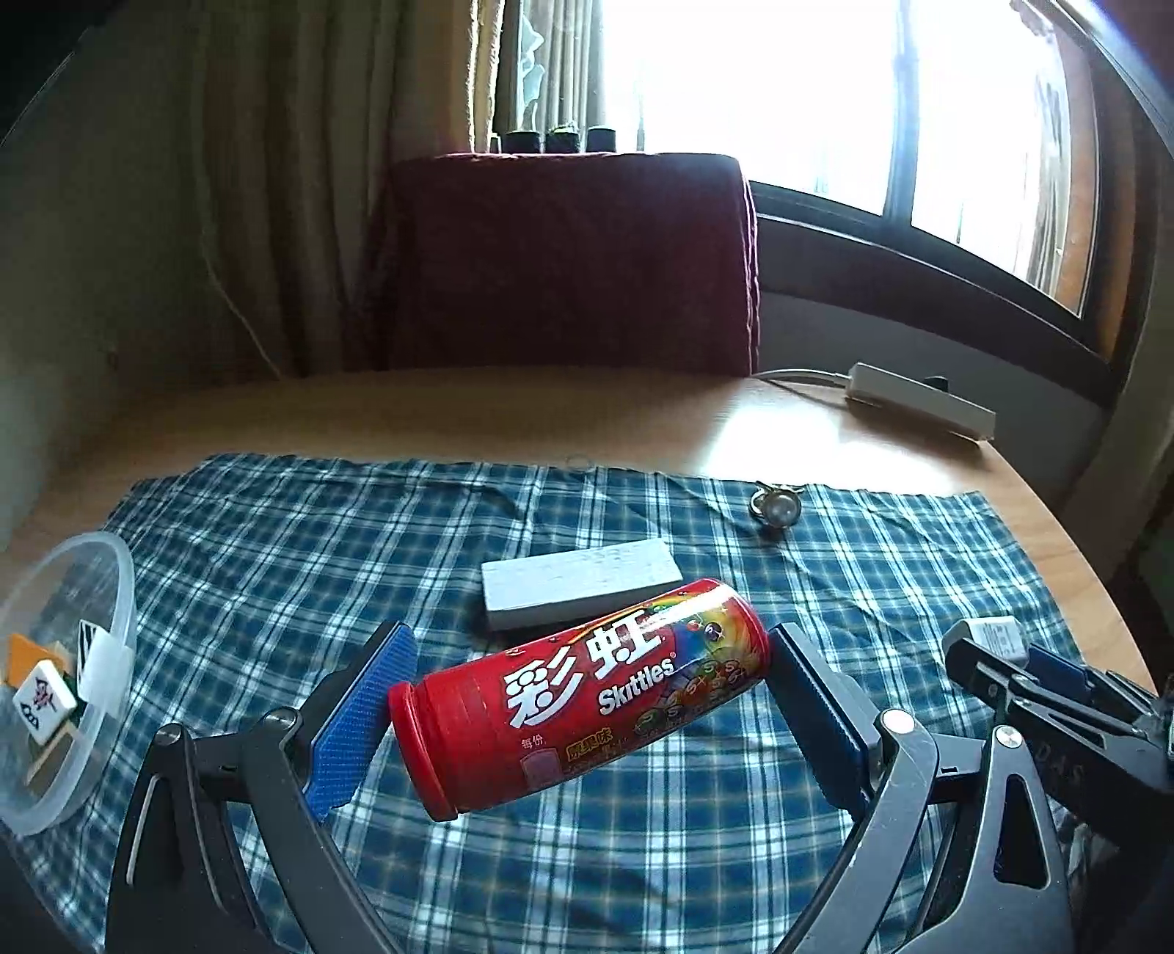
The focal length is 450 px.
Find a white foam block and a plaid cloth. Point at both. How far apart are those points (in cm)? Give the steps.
White foam block: pixel (580, 584), depth ≈ 19.9 cm
Plaid cloth: pixel (266, 564), depth ≈ 21.3 cm
Difference across the image ≈ 18.4 cm
Depth difference = 21.3 − 19.9 = 1.4 cm
Total distance = √(difference across the image² + depth difference²) = √(18.4² + 1.4²) = 18.5 cm
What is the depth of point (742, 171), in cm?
34.3
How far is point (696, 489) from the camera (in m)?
0.280
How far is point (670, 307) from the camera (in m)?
0.424
